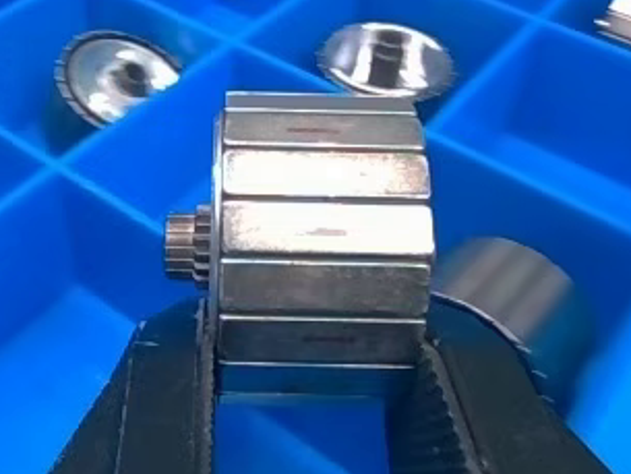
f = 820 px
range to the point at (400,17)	226 mm
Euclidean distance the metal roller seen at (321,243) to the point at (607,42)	146 mm
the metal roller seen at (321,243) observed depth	85 mm
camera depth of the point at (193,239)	93 mm
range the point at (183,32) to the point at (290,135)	122 mm
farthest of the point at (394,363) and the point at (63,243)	The point at (63,243)
